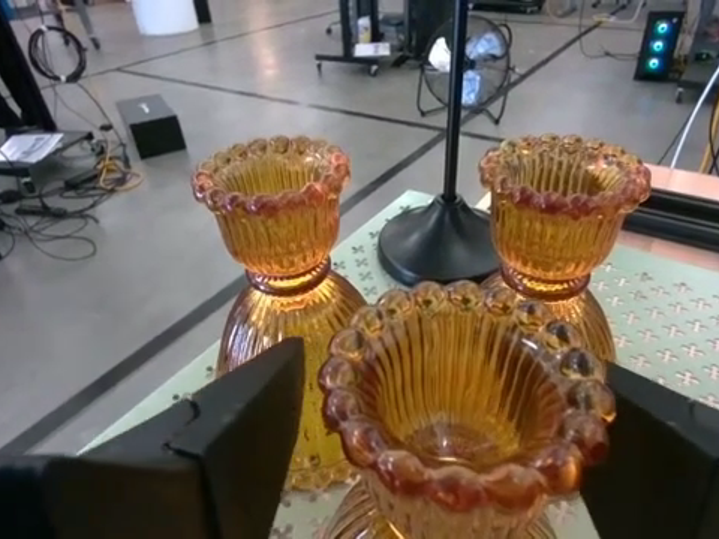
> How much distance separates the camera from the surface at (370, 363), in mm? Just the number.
84
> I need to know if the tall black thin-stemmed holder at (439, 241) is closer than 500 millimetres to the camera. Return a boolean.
true
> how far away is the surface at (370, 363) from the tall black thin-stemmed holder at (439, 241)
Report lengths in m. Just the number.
0.147
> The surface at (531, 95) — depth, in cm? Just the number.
340.8
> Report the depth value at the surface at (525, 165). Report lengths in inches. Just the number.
4.9
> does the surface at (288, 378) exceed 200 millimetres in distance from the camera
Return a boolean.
false
